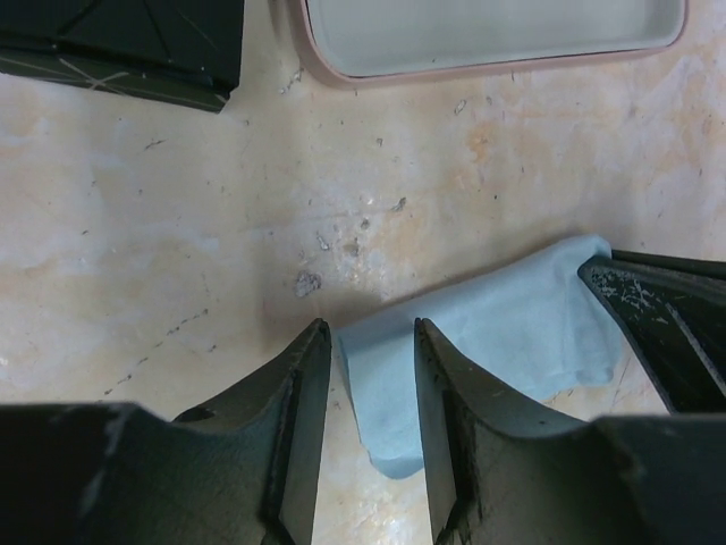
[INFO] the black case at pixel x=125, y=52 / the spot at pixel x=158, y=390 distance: 9 cm
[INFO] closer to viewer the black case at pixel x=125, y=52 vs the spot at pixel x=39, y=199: the black case at pixel x=125, y=52
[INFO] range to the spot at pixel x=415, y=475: 18 cm
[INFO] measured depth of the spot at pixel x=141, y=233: 13 cm
